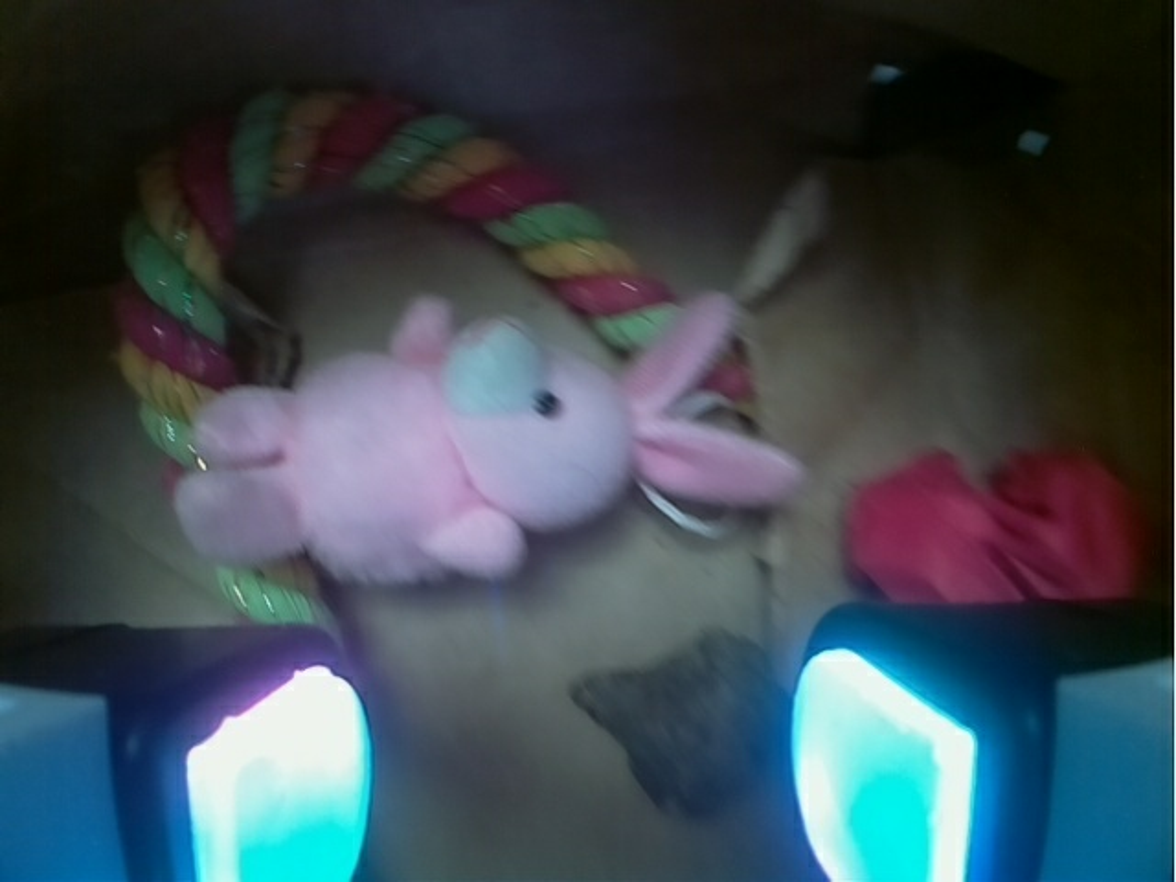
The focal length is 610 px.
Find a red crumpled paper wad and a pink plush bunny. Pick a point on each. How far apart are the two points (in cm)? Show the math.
Red crumpled paper wad: at (993, 522), depth ≈ 10.4 cm
Pink plush bunny: at (451, 452), depth ≈ 10.6 cm
Difference across the image ≈ 9.7 cm
Depth difference = 10.6 - 10.4 = 0.2 cm
Distance = √(difference across the image² + depth difference²) = √(9.7² + 0.2²) = 9.7 cm
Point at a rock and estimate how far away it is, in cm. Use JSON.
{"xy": [691, 721], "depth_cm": 12.0}
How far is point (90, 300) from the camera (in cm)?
13.3
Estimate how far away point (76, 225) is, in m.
0.122
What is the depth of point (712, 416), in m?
0.123
